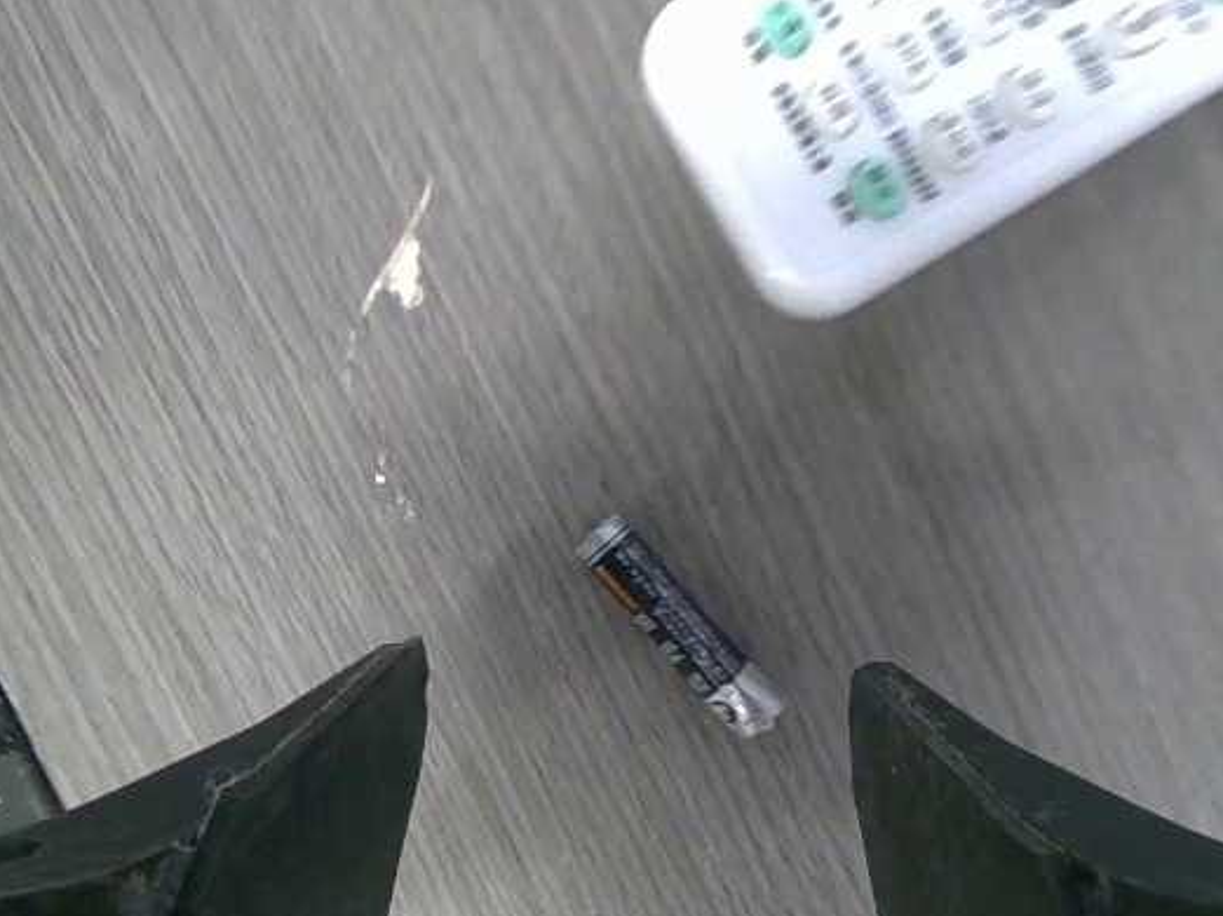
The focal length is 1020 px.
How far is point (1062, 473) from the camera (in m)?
0.16
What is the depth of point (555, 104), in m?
0.16
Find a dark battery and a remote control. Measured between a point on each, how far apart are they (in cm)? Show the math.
Dark battery: pixel (616, 555), depth ≈ 16.4 cm
Remote control: pixel (879, 116), depth ≈ 13.6 cm
Gap across the image ≈ 6.9 cm
Depth gap = 16.4 - 13.6 = 2.8 cm
Distance = √(gap across the image² + depth gap²) = √(6.9² + 2.8²) = 7.4 cm
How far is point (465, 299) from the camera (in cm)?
16.6
